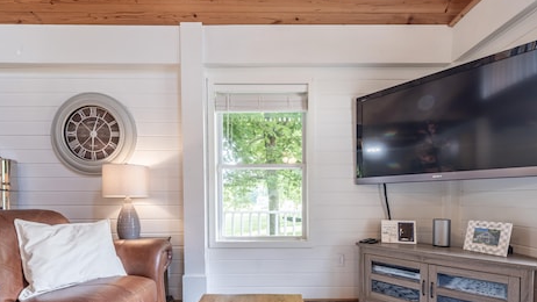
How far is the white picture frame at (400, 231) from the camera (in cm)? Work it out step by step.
Opposite edges: (380, 230), (416, 231)
True size ≈ 32.0 cm
Size in pixels = √((416 − 380)² + (231 − 230)²) = 36 px
Focal length ≈ 280 px
Distance = focal length × true size ÷ size in pixels = 280 × 32.0 ÷ 36 = 248.9 cm
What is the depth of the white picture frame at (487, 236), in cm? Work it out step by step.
Opposite edges: (465, 233), (510, 240)
True size ≈ 33.0 cm
Size in pixels = √((510 − 465)² + (240 − 233)²) = 46 px
Distance = focal length × true size ÷ size in pixels = 280 × 33.0 ÷ 46 = 200.9 cm
